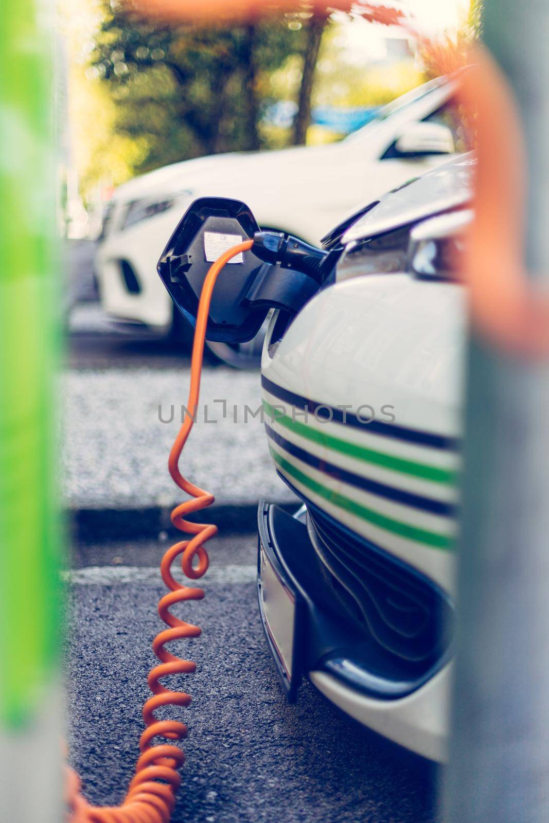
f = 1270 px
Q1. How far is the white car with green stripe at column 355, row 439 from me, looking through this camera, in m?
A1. It's roughly 1.73 m from the lens.

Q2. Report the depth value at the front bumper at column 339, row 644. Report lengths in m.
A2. The camera is 1.78 m from the front bumper at column 339, row 644.

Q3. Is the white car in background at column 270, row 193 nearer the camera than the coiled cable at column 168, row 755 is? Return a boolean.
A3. False

